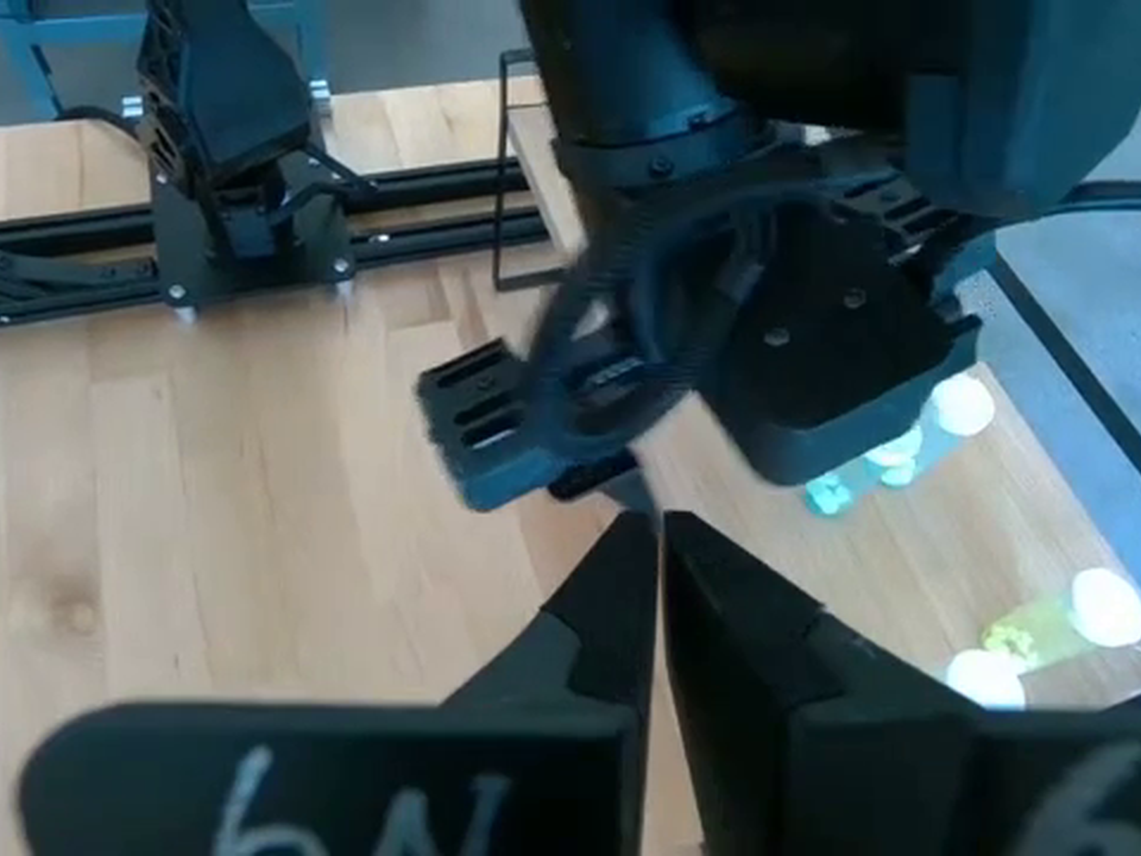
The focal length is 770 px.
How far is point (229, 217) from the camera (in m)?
0.490
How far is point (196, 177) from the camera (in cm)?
45.4
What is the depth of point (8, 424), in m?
0.468
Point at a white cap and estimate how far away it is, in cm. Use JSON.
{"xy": [1108, 609], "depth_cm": 27.6}
